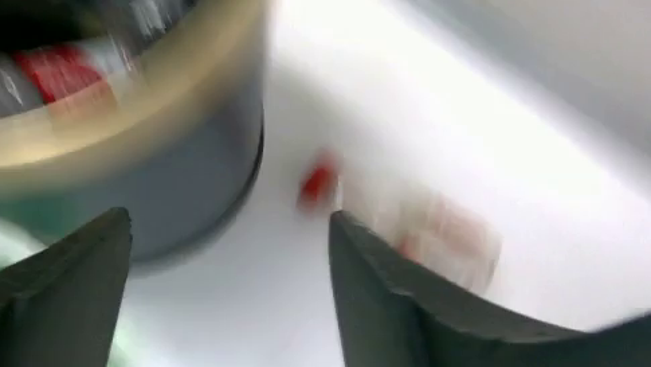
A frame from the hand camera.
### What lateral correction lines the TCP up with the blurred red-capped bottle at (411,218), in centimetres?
13.4 cm to the right

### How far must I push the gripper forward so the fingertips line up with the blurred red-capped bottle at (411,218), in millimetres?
149 mm

